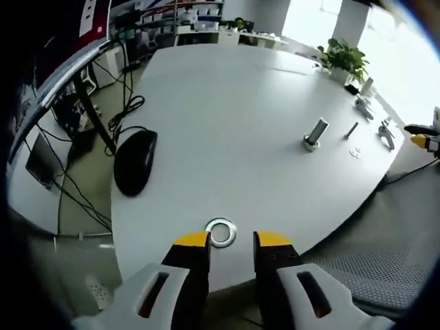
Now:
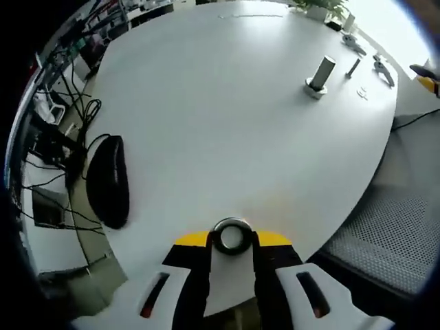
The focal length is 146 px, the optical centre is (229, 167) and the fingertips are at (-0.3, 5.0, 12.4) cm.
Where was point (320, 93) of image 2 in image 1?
[314, 147]
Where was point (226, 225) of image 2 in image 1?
[217, 223]
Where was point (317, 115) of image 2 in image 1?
[308, 165]
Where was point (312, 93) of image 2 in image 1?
[307, 146]
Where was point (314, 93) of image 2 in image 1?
[309, 147]
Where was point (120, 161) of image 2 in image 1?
[153, 150]
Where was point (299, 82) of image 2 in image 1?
[299, 136]
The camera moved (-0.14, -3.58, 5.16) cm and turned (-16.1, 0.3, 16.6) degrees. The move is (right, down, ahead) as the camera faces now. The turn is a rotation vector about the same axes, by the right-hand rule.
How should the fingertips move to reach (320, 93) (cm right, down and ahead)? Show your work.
Same point in image 1: (314, 147)
Lens distortion: too large to triangulate
Depth ~ 15.3 cm
Right of the camera ~ 12.4 cm
Down from the camera ~ -10.1 cm
Offset = (right, down, depth) - fingertips = (12.4, -10.1, 15.3) - (-0.3, 5.0, 12.4) = (12.7, -15.1, 2.9) cm
Between the fingers? no
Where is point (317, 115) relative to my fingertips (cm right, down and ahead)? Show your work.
Same point in image 1: (308, 165)
Lens distortion: too large to triangulate
Depth ~ 15.7 cm
Right of the camera ~ 11.5 cm
Down from the camera ~ -6.8 cm
Offset = (right, down, depth) - fingertips = (11.5, -6.8, 15.7) - (-0.3, 5.0, 12.4) = (11.8, -11.8, 3.3) cm
Between the fingers? no
